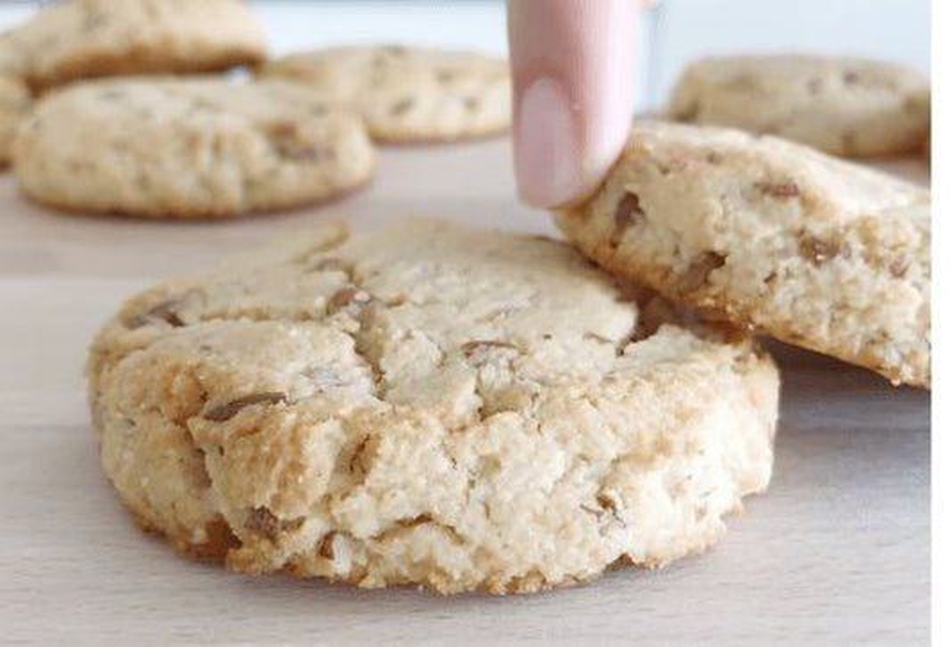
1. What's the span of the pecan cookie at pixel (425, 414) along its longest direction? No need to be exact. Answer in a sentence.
It's about 6 cm long.
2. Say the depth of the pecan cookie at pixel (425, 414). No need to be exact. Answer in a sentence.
The depth is 18 cm.
